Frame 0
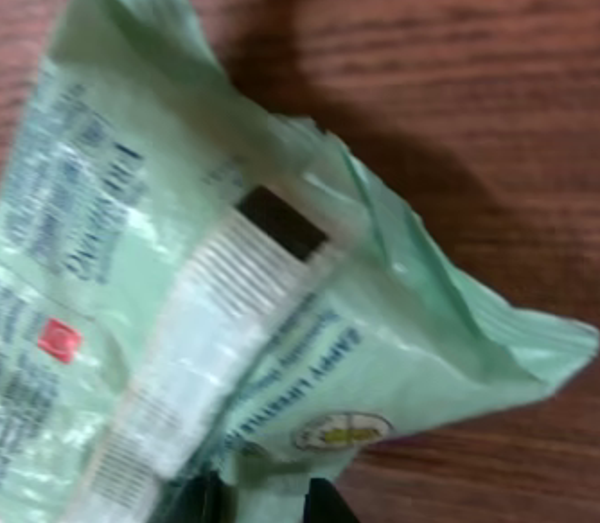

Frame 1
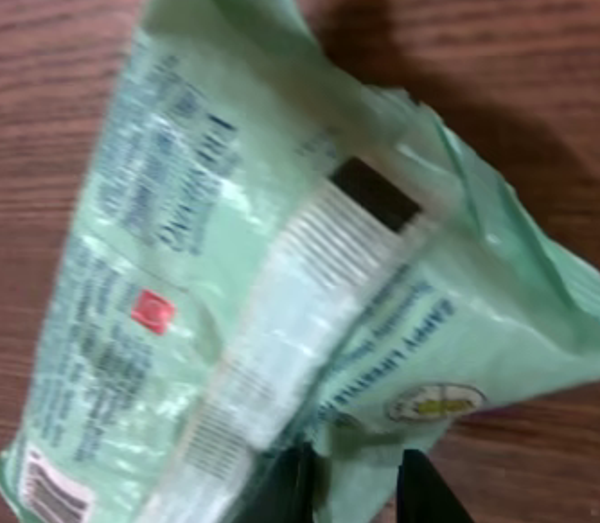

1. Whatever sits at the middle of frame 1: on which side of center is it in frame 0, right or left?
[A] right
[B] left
B
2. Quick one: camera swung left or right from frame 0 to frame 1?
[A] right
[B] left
B
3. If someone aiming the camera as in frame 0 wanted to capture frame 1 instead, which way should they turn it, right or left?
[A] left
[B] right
A
